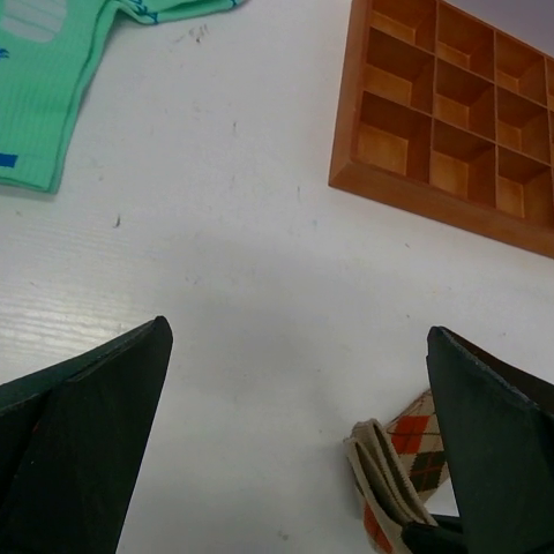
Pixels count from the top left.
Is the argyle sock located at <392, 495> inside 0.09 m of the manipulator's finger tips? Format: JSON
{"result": false}
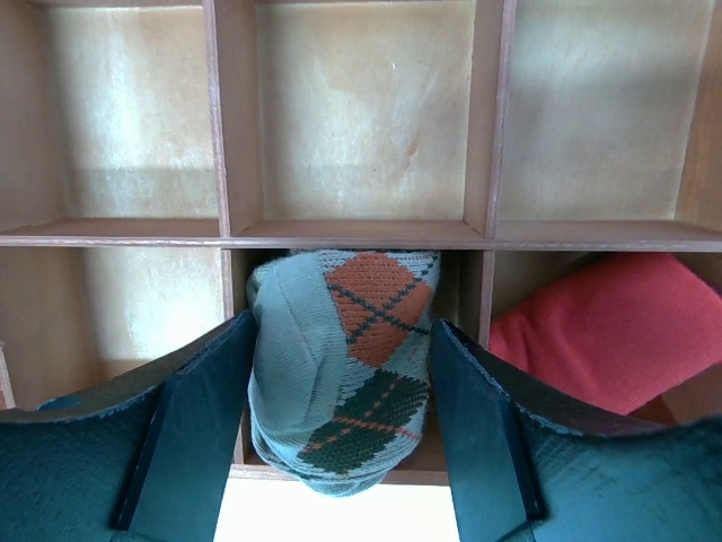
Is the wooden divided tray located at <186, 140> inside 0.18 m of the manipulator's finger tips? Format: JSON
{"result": true}
